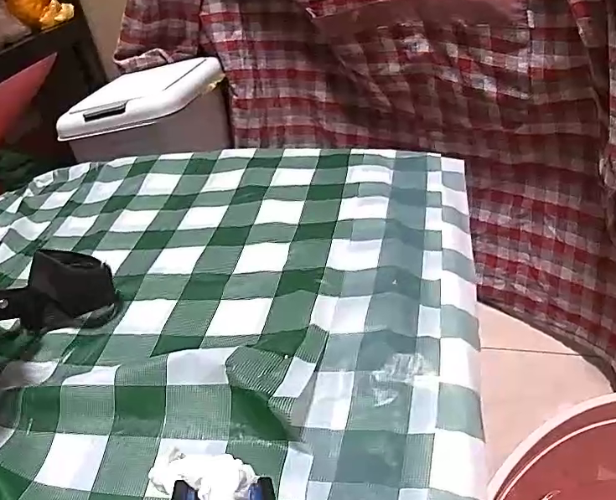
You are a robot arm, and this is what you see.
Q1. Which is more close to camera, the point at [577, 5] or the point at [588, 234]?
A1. the point at [577, 5]

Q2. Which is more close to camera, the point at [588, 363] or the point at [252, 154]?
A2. the point at [252, 154]

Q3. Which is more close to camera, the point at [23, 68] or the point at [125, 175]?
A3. the point at [125, 175]

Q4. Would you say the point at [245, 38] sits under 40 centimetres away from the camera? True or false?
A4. false

